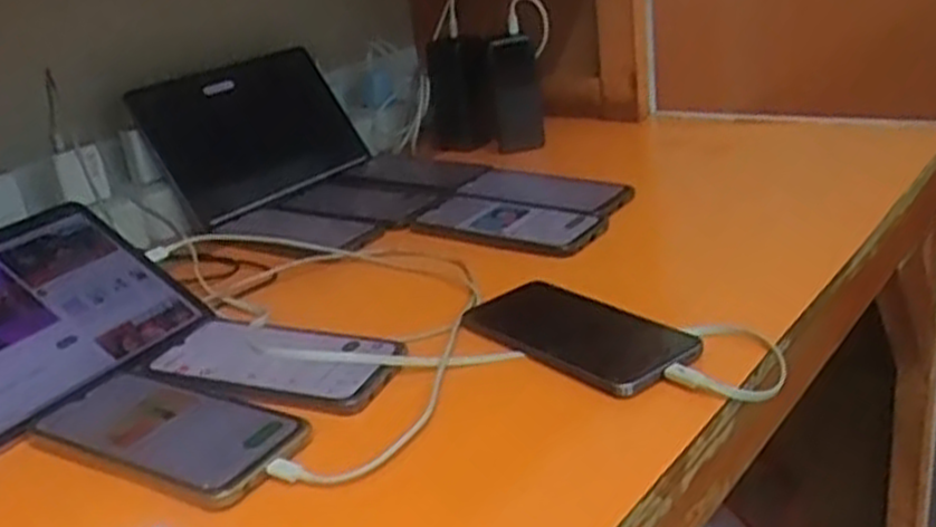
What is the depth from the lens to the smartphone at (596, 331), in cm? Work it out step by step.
Edge pixels: (469, 309), (661, 379)
Real size across the line of sight ≈ 13.9 cm
Size in the image = √((661 - 469)² + (379 - 309)²) = 204 px
Focal length ≈ 890 px
Distance from the camera = focal length × real size / size in the image = 890 × 13.9 / 204 = 60.6 cm
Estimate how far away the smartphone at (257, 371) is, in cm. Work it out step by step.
Edge pixels: (160, 353), (385, 384)
Real size across the line of sight ≈ 15.4 cm
Size in the image = √((385 - 160)² + (384 - 353)²) = 227 px
Distance from the camera = focal length × real size / size in the image = 890 × 15.4 / 227 = 60.4 cm
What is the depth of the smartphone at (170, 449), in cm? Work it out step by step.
Edge pixels: (41, 418), (264, 476)
Real size across the line of sight ≈ 14.0 cm
Size in the image = √((264 - 41)² + (476 - 418)²) = 230 px
Distance from the camera = focal length × real size / size in the image = 890 × 14.0 / 230 = 54.2 cm
